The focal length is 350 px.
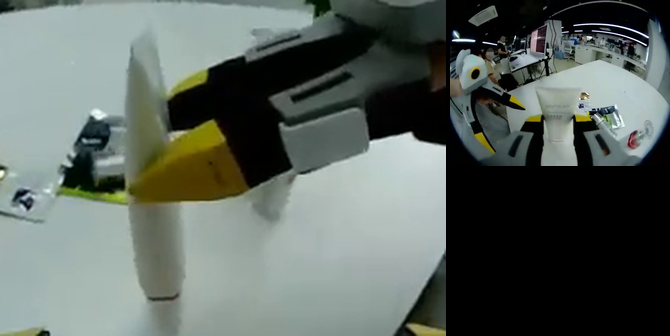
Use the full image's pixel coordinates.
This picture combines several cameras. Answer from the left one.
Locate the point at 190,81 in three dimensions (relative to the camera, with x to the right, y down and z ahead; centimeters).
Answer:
(-1.8, -4.8, 18.8)

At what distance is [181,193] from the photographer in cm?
13.9

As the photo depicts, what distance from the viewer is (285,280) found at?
28.5 centimetres

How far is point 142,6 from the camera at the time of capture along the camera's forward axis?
1.092 metres

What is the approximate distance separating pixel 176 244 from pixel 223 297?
100 mm

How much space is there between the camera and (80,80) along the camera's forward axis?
0.520 metres

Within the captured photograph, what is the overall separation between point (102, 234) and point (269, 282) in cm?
14.8

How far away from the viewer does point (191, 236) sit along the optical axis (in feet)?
1.003

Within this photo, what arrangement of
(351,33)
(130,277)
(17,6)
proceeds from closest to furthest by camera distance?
(351,33)
(130,277)
(17,6)

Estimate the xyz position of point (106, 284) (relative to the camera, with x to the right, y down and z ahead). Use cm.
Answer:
(-9.0, 8.9, 24.7)

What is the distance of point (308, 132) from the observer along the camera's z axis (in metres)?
0.124

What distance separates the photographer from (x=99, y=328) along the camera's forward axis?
21.5cm

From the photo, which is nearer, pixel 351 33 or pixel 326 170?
pixel 351 33

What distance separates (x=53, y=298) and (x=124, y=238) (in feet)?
0.277

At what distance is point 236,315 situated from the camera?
24.9 cm

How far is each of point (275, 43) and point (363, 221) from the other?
26.5 cm

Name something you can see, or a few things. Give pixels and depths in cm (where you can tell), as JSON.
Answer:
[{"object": "small sachet", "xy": [25, 203], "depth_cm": 29.0}, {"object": "dark bottle", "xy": [91, 150]}, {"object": "white squeeze tube", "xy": [158, 248], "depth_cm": 17.7}]

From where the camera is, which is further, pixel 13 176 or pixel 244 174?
pixel 13 176
